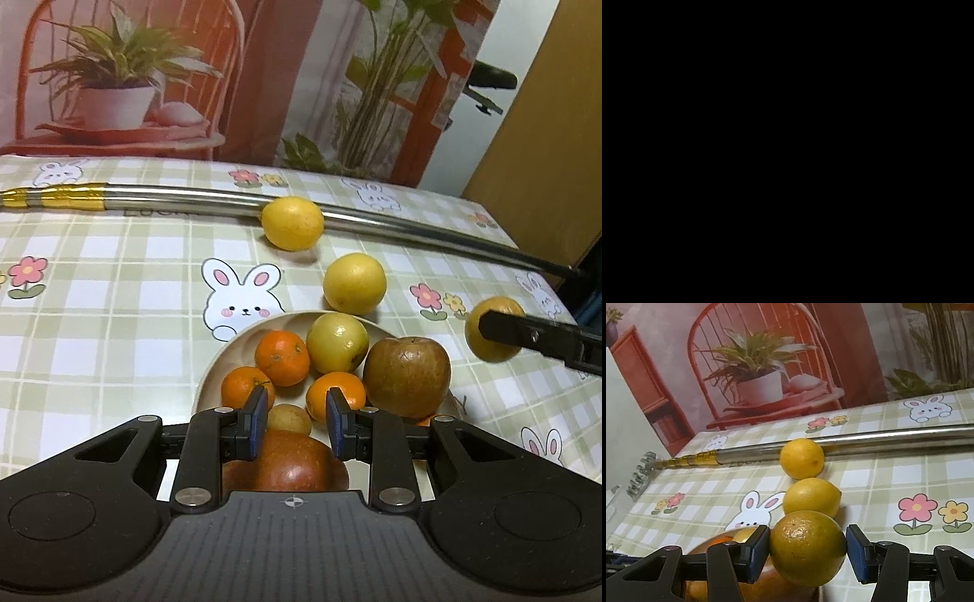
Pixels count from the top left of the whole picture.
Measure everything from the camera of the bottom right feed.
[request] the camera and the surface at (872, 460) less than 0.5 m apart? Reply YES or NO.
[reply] YES
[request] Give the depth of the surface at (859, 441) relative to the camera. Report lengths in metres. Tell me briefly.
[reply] The camera is 0.34 m from the surface at (859, 441).
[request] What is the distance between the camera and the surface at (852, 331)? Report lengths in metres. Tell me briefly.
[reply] That's 0.58 m.
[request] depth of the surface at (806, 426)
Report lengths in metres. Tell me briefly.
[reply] Estimated at 0.50 m.
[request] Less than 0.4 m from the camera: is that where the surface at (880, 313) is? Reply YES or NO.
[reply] NO
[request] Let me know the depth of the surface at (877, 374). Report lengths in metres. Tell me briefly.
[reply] I'd estimate 0.63 m.
